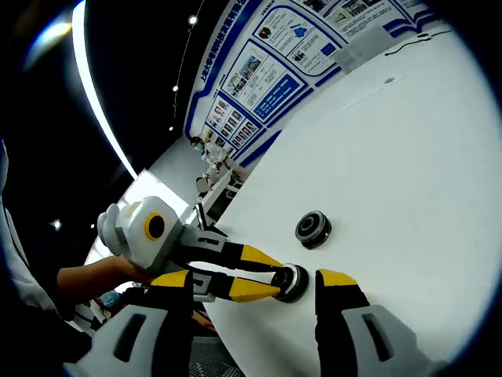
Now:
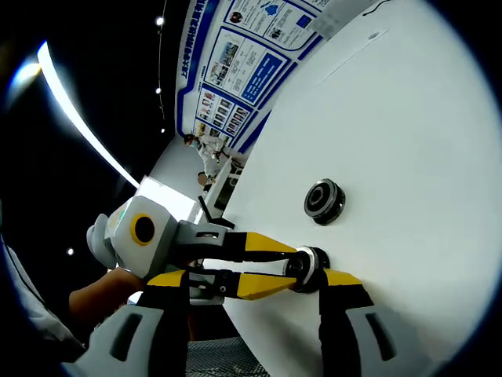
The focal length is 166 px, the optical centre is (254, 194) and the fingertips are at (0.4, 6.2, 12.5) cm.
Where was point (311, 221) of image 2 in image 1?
[299, 243]
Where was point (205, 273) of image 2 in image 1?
[204, 273]
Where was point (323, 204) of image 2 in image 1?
[311, 231]
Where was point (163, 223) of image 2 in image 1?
[171, 224]
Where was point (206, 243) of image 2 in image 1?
[207, 248]
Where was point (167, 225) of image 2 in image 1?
[174, 227]
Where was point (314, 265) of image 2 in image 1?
[296, 280]
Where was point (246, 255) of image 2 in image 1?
[240, 264]
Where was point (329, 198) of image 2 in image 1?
[317, 227]
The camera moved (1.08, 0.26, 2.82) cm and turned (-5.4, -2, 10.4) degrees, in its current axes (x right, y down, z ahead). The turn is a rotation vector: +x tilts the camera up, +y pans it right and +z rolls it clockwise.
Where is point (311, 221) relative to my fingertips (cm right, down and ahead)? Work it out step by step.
Same point in image 1: (299, 243)
Lens distortion: small
Corrected for the turn = (299, 243) rotated by (5.4, 2, -10.4) degrees = (311, 218)
Disparity in y = 218 - 221 = -3 px, too small to triangulate
Depth by eye ~ 17.6 cm
Right of the camera ~ 6.4 cm
Down from the camera ~ 3.0 cm
Offset = (right, down, depth) - fingertips = (6.4, 3.0, 17.6) - (0.4, 6.2, 12.5) = (6.0, -3.2, 5.1) cm
Between the fingers? no
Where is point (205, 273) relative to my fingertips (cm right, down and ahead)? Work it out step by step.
Same point in image 1: (204, 273)
Lens distortion: large, but it has little effect on this depth
Corrected for the turn = (204, 273) rotated by (5.4, 2, -10.4) degrees = (225, 261)
Disparity in x = 225 - 205 = 20 px
Pixels from centre = 225 - 254 = -29 px
Depth = (focal length * move right - pixels from centre * move ahead) / disparity = (166 * 1.08 - (-29) * 2.82) / 20 = (179.28 - (-81.78)) / 20 = 261.06 / 20 = 13.1 cm
Right of the camera ~ -4.3 cm
Down from the camera ~ 7.0 cm
Offset = (right, down, depth) - fingertips = (-4.3, 7.0, 13.1) - (0.4, 6.2, 12.5) = (-4.7, 0.8, 0.6) cm
Between the fingers? maybe
